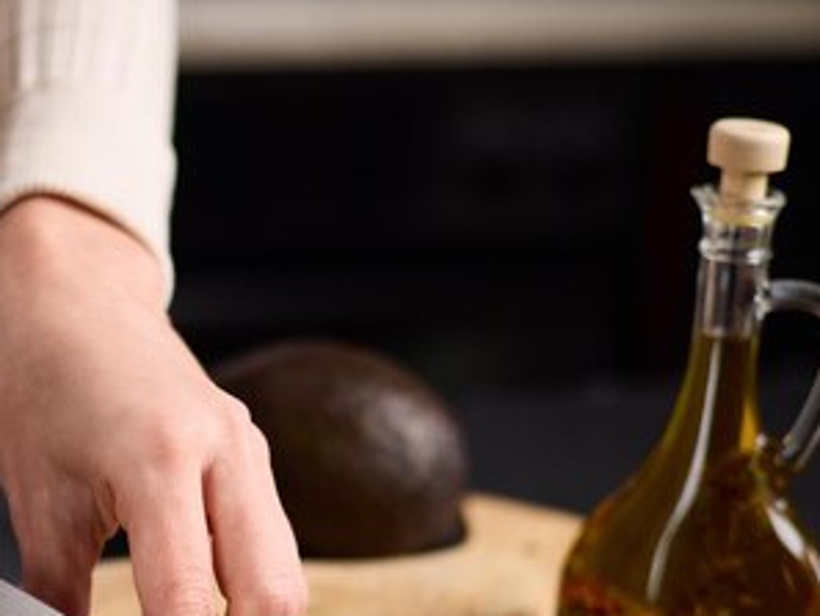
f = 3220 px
Grasp planning: width of the whole avocado @ (354, 448) in cm? Just the number.
6.1

How far into the scene is the glass oil bottle, counting from the camera in cm? Just the number.
91.8

